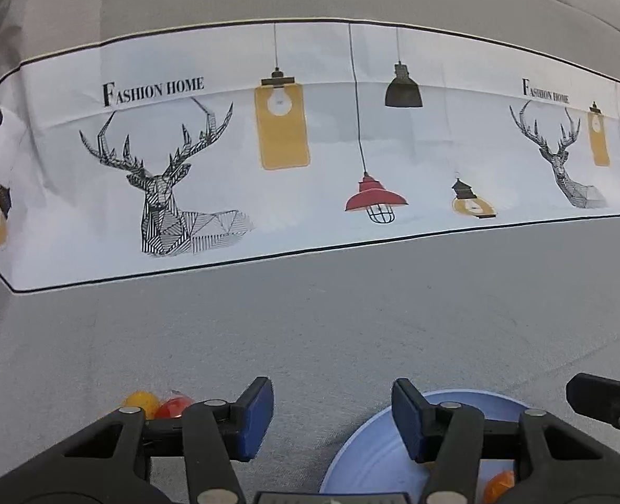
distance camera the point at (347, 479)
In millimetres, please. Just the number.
207

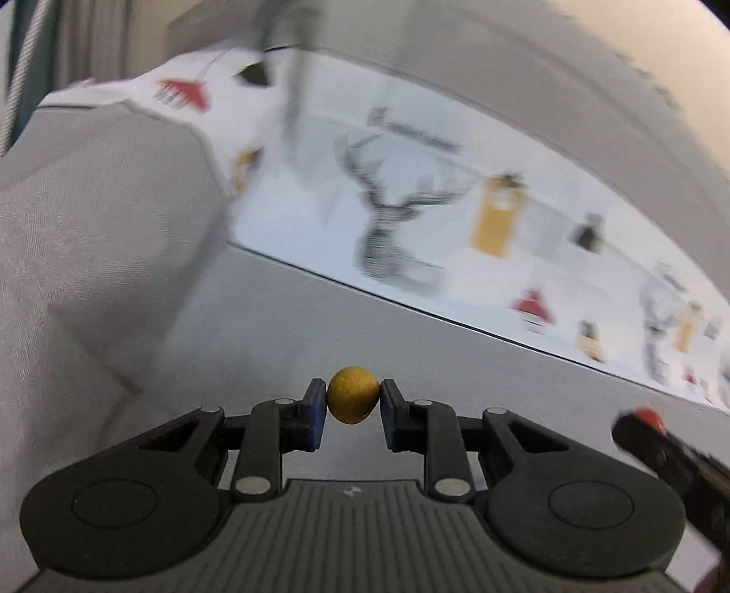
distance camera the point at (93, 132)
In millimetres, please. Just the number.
184

